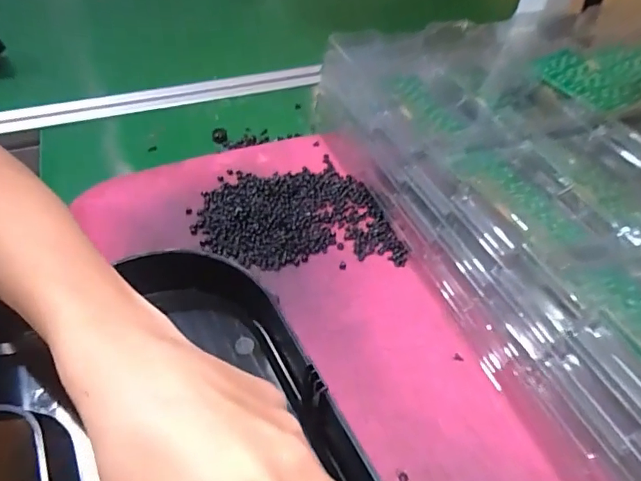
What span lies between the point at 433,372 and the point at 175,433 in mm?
184

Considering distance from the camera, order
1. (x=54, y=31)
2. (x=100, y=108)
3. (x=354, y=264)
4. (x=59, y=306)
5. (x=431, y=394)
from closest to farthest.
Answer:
(x=59, y=306), (x=431, y=394), (x=354, y=264), (x=100, y=108), (x=54, y=31)

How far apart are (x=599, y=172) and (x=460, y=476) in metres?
0.228

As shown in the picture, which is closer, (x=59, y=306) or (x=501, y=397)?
(x=59, y=306)

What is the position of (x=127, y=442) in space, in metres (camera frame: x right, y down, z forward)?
(-0.075, 0.077, 0.197)

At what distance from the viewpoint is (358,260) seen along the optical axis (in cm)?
38.6

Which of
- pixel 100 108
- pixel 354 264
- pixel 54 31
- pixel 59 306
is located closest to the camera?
pixel 59 306

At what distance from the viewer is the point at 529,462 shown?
0.983 feet

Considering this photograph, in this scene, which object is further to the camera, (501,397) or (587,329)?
(501,397)

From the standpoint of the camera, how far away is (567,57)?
18.01 inches

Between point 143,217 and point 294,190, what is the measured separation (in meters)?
0.125

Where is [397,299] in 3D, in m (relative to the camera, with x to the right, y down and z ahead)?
(0.053, 0.040, 0.367)

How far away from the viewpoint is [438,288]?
1.213 feet

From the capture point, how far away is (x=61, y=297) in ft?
0.750

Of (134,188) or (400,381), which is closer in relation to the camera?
(400,381)

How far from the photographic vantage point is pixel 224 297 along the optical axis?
324mm

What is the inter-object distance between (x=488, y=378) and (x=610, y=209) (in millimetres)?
137

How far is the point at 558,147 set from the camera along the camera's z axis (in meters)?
0.391

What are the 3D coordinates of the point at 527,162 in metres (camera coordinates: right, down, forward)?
(0.150, -0.058, 0.381)

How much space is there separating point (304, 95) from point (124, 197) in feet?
0.814

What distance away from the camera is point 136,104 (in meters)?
0.524

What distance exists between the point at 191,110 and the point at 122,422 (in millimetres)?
388

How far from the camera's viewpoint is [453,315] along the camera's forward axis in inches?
14.13
